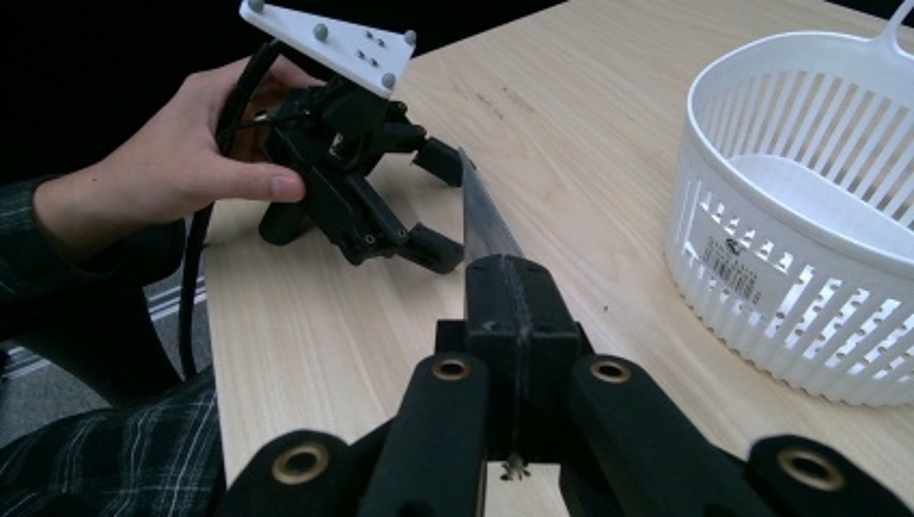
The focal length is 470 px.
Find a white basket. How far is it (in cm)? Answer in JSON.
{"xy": [792, 235], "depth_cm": 16.5}
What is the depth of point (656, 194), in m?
0.314
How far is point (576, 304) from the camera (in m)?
0.270
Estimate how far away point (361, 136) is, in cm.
27.0
